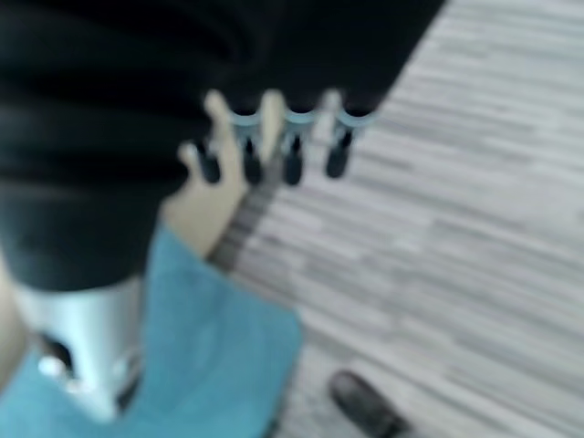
Estimate the distance between the camera and the spot at pixel (x=49, y=327). No need to be exact.
Its depth is about 9 cm.
What's the range from the camera to the spot at pixel (x=36, y=247)? No need to be exact.
The depth is 7 cm.
What's farther from the viewpoint: the spot at pixel (x=82, y=28) or the spot at pixel (x=69, y=375)?
The spot at pixel (x=69, y=375) is the farther one.
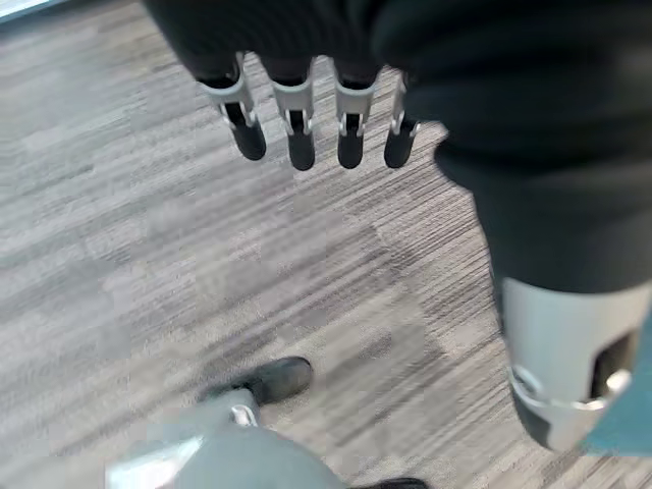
Estimate the distance between the camera and the spot at pixel (x=75, y=66). No need to be exact.
Its depth is about 60 cm.
What's the range from the camera to the spot at pixel (x=470, y=59)? No need to be exact.
The depth is 5 cm.
What's farther from the viewpoint: the spot at pixel (x=3, y=318) or the spot at pixel (x=418, y=100)?
The spot at pixel (x=3, y=318) is the farther one.
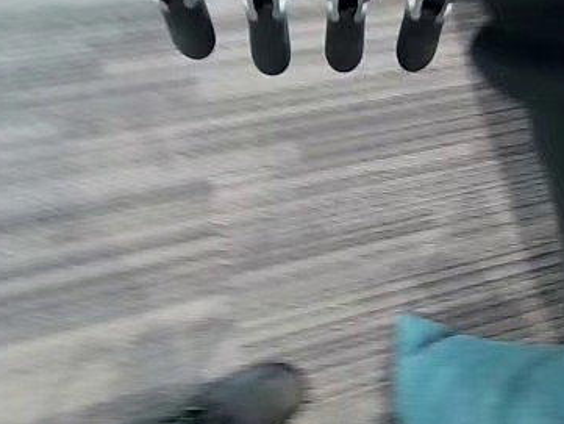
Estimate the distance between the camera and the spot at pixel (x=464, y=294). No need to be exact.
Its depth is about 53 cm.
What's the range from the camera to the spot at pixel (x=57, y=68)? No need to be exact.
The depth is 57 cm.
What's farther from the viewpoint: the spot at pixel (x=189, y=391) or the spot at pixel (x=427, y=186)?
The spot at pixel (x=427, y=186) is the farther one.
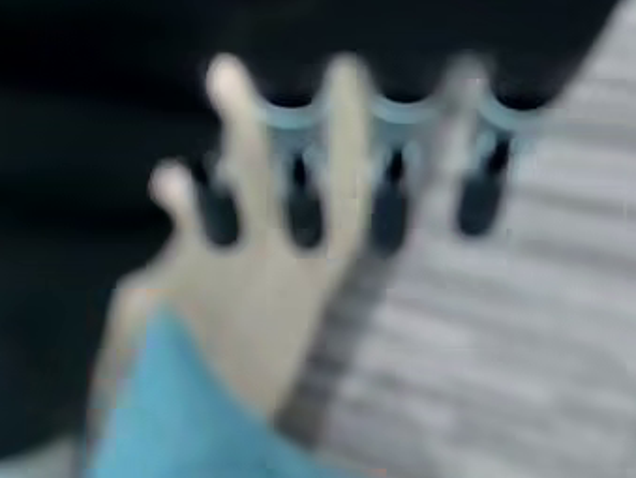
Estimate the distance between the camera and the spot at pixel (x=111, y=268). No need to be exact.
Its depth is about 7 cm.
What's the range from the camera to the spot at pixel (x=57, y=471)? No need to be exact.
The depth is 9 cm.
What's farther from the viewpoint: the spot at pixel (x=143, y=263) or the spot at pixel (x=479, y=225)?
The spot at pixel (x=479, y=225) is the farther one.
